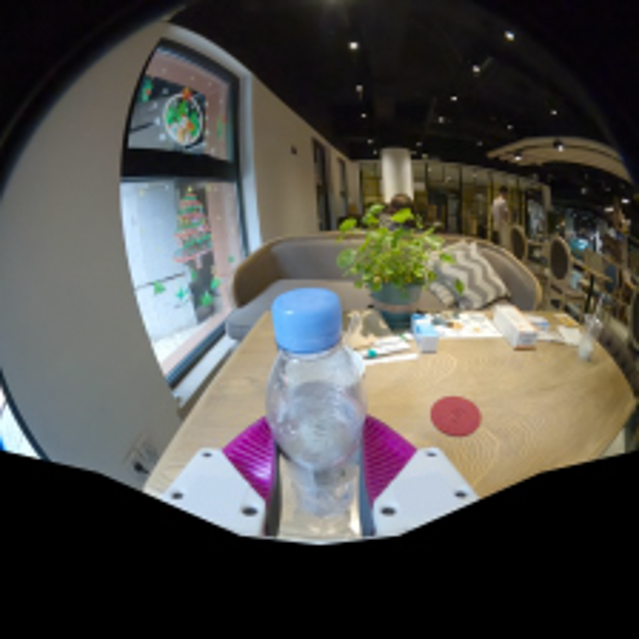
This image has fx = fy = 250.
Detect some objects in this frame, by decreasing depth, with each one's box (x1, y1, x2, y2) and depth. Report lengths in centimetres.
- gray sofa: [225, 231, 542, 339], 162.5 cm
- patterned cushion: [428, 282, 456, 308], 132.9 cm
- patterned cushion: [434, 242, 511, 311], 119.3 cm
- green potted plant: [337, 203, 454, 328], 54.2 cm
- white tissue box: [411, 317, 439, 354], 50.9 cm
- white tissue box: [494, 305, 536, 351], 48.3 cm
- red round coaster: [431, 397, 482, 436], 32.7 cm

